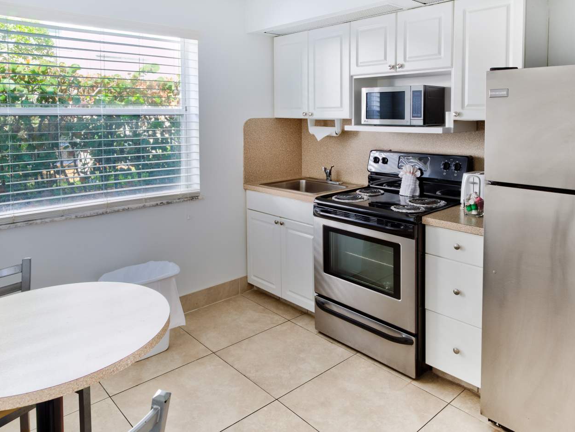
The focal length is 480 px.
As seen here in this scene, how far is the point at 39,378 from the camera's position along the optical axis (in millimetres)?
1241

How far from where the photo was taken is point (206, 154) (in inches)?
140

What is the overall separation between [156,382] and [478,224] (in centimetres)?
189

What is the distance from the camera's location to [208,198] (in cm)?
362

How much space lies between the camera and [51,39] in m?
2.80

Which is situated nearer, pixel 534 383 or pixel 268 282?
pixel 534 383

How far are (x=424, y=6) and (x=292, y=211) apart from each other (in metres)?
1.52

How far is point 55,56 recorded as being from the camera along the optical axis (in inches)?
111

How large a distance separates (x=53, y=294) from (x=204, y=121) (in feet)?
6.49

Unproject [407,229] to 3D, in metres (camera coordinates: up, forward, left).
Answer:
(-0.07, 2.50, -0.63)

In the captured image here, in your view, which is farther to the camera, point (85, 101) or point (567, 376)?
point (85, 101)

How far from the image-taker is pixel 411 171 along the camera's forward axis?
3.08 metres

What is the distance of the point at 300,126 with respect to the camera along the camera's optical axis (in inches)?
161

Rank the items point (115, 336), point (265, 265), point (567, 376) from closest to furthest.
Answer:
point (115, 336)
point (567, 376)
point (265, 265)

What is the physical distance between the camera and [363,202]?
293 cm

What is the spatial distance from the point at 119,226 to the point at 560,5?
288 centimetres

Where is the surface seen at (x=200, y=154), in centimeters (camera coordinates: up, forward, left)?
(45, 352, 63)

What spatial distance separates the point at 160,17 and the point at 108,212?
4.33 ft

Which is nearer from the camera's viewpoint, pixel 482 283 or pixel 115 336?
pixel 115 336

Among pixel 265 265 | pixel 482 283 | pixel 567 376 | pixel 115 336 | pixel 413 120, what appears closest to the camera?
pixel 115 336

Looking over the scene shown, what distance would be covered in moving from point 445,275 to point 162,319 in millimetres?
1494

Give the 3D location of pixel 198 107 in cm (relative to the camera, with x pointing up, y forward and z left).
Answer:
(77, 345, 63)

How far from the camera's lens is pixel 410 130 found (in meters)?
2.83
